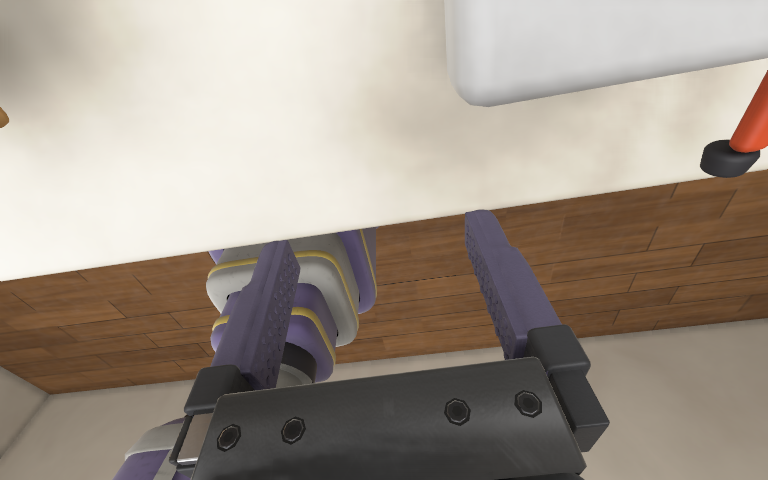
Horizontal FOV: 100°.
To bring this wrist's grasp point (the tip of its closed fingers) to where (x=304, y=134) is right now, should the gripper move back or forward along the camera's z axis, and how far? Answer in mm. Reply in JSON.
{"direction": "forward", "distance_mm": 56}

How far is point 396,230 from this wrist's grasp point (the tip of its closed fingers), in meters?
1.035

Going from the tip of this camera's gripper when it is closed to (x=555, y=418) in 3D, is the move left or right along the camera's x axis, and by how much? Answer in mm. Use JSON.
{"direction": "right", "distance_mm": 33}

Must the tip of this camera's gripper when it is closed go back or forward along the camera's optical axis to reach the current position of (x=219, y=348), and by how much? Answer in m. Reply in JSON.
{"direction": "back", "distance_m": 0.038}

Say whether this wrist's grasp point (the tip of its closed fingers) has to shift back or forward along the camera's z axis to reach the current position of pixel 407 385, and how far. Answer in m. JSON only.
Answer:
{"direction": "back", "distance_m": 0.065}

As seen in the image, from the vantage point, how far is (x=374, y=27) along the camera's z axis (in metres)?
0.154

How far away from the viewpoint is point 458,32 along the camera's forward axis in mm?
95

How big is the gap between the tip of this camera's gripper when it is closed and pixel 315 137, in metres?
0.090

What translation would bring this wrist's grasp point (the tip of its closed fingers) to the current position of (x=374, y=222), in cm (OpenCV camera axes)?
(-0.4, -1.3, 9.7)

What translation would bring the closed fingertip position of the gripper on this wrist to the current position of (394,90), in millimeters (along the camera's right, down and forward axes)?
(8, -80, 41)

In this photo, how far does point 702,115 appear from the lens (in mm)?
183

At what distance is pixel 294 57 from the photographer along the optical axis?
0.529 feet

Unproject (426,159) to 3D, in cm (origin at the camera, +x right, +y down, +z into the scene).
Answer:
(2.6, -4.9, 19.7)

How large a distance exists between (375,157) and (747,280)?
1940 millimetres

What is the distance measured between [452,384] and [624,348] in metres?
1.913

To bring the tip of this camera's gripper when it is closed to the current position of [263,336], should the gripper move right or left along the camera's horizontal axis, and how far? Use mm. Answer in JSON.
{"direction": "left", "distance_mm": 33}

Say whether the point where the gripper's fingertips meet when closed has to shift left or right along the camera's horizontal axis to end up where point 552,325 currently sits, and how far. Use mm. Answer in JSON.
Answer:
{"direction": "right", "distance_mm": 45}

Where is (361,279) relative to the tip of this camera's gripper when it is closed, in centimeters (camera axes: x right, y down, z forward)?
(-3.8, 7.1, 45.4)

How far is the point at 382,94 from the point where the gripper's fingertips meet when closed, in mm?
89

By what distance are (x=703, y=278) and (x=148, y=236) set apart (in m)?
1.879
